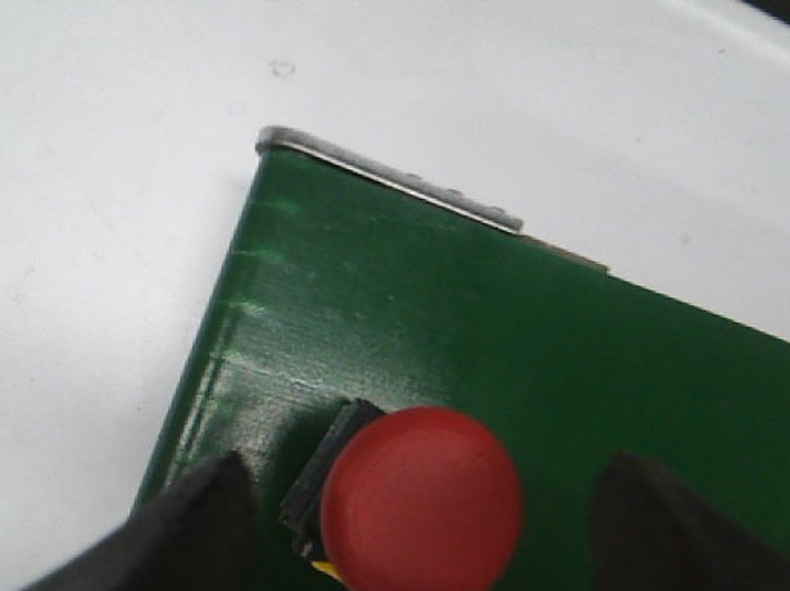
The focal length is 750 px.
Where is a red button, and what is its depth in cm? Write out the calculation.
Pixel: (422, 503)
Endpoints: (321, 513), (521, 513)
Apparent span = 521 - 321 = 200 px
Actual span ~ 4.0 cm
Depth = focal length * actual span / apparent span = 750 * 4.0 / 200 = 15.0 cm
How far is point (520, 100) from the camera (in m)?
0.31
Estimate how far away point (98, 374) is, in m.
0.26
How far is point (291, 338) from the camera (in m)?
0.21
